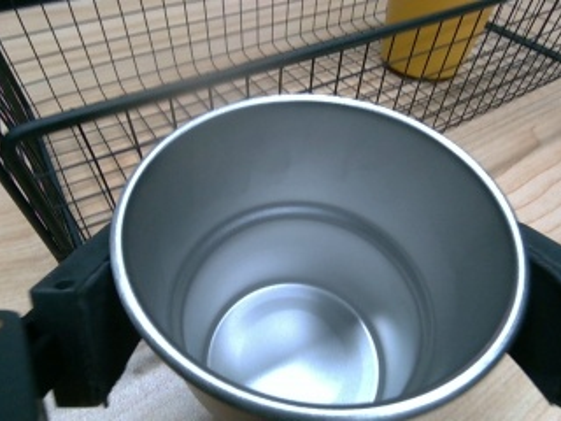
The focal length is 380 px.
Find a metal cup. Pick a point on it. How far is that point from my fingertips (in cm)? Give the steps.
Where the fingertips would meet: at (306, 236), depth ~ 11.4 cm
Metal cup: at (344, 297), depth ~ 11.8 cm
Ahead = object depth - fingertip depth = 11.8 - 11.4 = 0.4 cm
Right of the fingertips ~ 1.2 cm
Down from the fingertips ~ 1.9 cm
Total distance = sqrt(ahead**2 + right**2 + down**2) = sqrt(0.4**2 + 1.2**2 + 1.9**2) = 2.3 cm
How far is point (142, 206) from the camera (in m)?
0.073
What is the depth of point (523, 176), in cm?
20.7
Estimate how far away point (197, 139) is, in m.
0.082
